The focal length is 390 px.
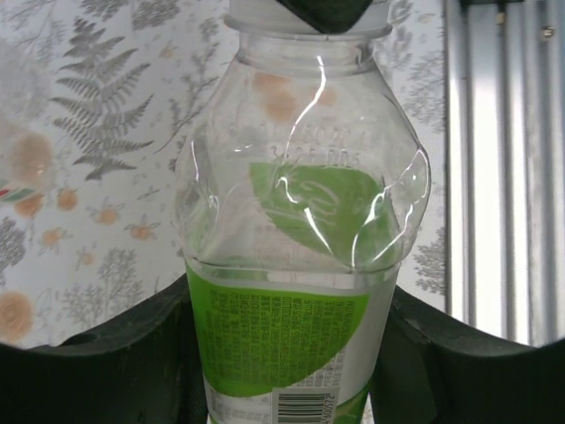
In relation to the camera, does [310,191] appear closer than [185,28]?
Yes

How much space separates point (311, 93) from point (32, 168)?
1.216ft

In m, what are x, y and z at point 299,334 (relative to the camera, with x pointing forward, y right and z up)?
(0.086, 0.004, -0.027)

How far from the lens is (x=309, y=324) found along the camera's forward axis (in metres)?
0.084

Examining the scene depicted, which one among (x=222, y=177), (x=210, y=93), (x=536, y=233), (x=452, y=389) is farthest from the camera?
(x=210, y=93)

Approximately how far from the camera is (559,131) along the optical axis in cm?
30.9

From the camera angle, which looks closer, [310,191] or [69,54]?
[310,191]

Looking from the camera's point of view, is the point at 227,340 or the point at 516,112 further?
the point at 516,112

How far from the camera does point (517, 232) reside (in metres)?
0.306

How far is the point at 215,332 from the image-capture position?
0.295ft

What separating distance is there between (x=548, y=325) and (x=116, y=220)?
36.7cm

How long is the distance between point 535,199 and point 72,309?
403 millimetres

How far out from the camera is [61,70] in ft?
1.200

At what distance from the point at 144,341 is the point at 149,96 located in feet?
1.056

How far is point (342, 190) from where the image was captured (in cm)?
7.8

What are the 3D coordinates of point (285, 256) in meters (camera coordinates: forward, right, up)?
(0.078, 0.001, -0.009)

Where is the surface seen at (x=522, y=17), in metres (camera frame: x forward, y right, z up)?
(0.319, 0.199, 0.161)

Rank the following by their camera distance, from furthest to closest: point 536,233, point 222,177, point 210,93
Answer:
point 210,93
point 536,233
point 222,177

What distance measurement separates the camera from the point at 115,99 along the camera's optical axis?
14.02 inches

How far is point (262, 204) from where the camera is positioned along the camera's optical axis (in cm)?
7.9

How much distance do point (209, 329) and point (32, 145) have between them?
359 mm

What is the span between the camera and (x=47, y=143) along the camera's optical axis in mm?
361

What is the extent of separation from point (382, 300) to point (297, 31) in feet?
0.194
